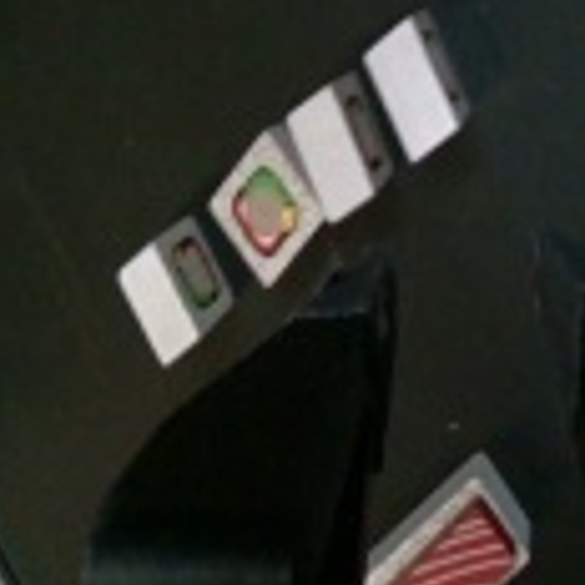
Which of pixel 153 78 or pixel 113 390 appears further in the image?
pixel 113 390

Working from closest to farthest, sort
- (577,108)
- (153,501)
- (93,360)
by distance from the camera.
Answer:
(153,501) → (577,108) → (93,360)

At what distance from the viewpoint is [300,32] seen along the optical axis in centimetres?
33.8

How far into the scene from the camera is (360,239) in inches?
13.79

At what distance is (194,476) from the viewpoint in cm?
8.3

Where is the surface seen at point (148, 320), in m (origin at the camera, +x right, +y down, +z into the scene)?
(-0.059, 0.008, 0.353)

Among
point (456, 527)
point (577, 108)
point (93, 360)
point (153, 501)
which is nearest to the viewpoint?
point (153, 501)

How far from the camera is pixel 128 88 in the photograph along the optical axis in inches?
14.60

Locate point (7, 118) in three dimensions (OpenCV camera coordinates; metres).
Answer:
(-0.133, -0.062, 0.395)

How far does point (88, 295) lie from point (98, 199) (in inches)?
1.45

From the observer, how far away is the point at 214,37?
1.154ft

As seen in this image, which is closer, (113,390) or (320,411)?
(320,411)

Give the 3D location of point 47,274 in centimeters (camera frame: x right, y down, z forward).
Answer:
(-11.6, -0.8, 40.8)

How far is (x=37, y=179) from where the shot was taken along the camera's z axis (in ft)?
1.303

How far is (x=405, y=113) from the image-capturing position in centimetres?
29.6

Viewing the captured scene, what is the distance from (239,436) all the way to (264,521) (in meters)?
0.014

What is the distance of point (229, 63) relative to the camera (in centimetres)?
35.2

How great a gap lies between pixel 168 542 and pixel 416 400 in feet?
0.953

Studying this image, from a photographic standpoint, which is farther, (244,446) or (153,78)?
(153,78)

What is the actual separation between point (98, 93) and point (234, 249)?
0.082 m

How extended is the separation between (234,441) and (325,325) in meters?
0.028

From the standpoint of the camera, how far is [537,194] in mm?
320

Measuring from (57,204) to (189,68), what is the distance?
0.086 metres
